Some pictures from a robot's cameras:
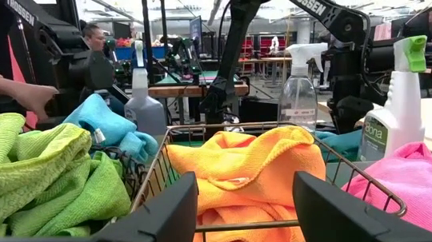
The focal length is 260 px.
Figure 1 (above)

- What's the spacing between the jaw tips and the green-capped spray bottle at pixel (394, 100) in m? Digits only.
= 0.439
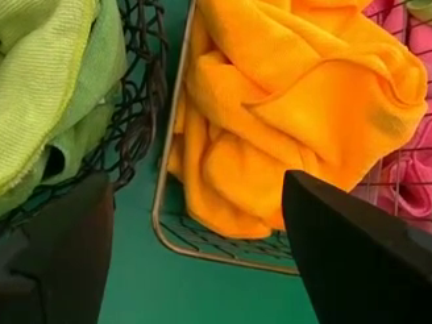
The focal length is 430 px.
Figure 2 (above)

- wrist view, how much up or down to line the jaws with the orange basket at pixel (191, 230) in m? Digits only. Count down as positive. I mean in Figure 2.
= +0.173
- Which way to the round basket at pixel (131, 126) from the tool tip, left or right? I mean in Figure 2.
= left
